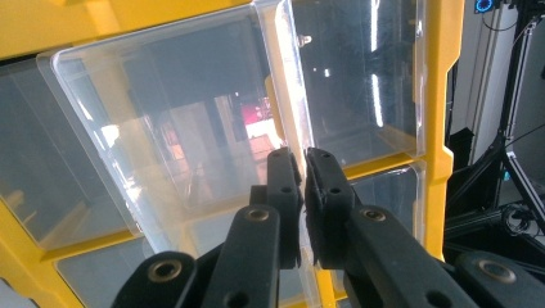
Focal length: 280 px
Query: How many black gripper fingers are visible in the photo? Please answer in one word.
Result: Two
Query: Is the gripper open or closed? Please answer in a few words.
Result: Closed or nearly closed.
Query: Of the surface at (x=507, y=14) and the surface at (x=386, y=149), which one is farther from the camera?
Result: The surface at (x=507, y=14)
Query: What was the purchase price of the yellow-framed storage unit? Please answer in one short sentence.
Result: The price cannot be determined from the photo.
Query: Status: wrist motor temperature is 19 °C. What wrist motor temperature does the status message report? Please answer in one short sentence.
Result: The reported wrist motor temperature is 19 °C.
Query: The surface at (x=386, y=149) and the surface at (x=507, y=14): distance (inches)? A rough figure will do.
Result: 110 inches
Query: How far into the scene is the drawer located at (x=193, y=135), counting from the camera (inches)? A rough figure will do.
Result: 7 inches
